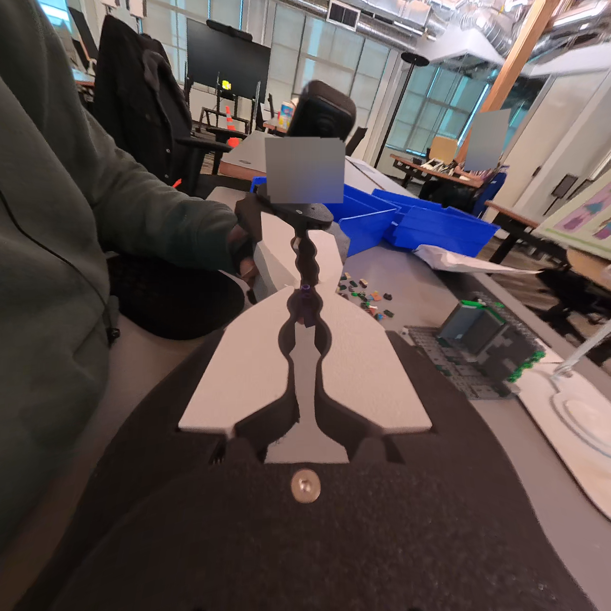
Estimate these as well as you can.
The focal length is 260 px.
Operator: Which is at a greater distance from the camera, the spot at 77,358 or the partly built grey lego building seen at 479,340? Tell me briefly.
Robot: Looks like the partly built grey lego building seen at 479,340.
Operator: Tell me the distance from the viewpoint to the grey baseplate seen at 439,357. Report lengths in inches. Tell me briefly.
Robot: Approximately 14.0 inches.
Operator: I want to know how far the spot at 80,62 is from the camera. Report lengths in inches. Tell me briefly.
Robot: The spot at 80,62 sits about 135.7 inches away.
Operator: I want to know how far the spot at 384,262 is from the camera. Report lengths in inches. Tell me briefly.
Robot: It's about 23.3 inches away.
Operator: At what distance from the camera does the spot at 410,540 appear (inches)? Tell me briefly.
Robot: The depth is 1.7 inches.
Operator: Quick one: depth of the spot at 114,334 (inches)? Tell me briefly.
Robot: The camera is 9.7 inches from the spot at 114,334.
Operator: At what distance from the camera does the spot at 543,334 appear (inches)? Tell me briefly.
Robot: I'd estimate 19.9 inches.
